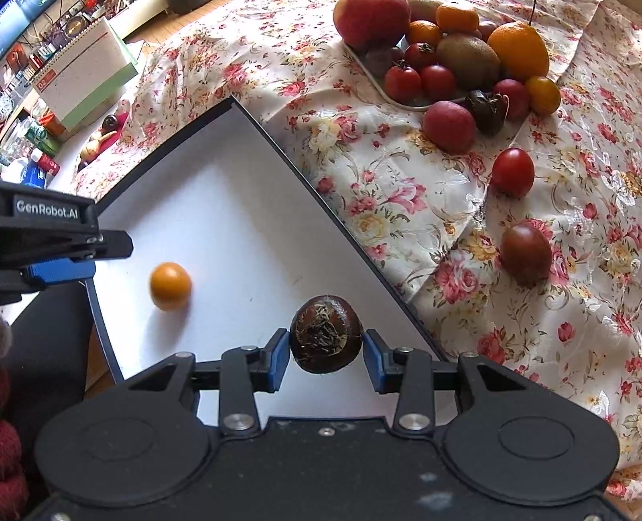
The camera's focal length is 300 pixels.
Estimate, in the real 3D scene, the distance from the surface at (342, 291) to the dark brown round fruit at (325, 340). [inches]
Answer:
3.5
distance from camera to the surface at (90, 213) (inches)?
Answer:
3.9
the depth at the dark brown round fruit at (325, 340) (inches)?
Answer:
4.9
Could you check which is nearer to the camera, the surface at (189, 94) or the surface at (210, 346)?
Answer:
surface at (210, 346)
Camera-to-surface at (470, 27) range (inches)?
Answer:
7.5
